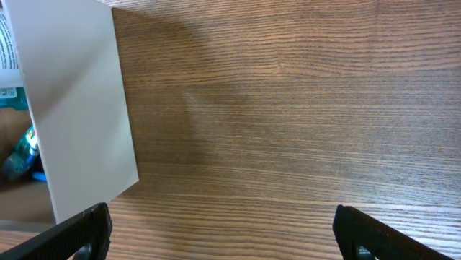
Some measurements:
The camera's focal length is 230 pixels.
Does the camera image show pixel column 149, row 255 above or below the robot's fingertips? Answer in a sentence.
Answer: Pixel column 149, row 255 appears below the robot's fingertips in the camera image.
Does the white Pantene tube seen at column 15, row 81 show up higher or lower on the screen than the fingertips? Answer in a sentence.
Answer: The white Pantene tube seen at column 15, row 81 is higher in the picture.
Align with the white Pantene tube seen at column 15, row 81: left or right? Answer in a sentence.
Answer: Relative to the gripper, the white Pantene tube seen at column 15, row 81 is on the left.
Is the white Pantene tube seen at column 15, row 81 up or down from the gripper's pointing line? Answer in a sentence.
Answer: In the gripper's own frame, the vertical direction toward the white Pantene tube seen at column 15, row 81 is up.
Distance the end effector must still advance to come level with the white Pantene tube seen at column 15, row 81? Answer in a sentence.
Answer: The approach depth from the fingertips to the white Pantene tube seen at column 15, row 81 is about 89 millimeters.
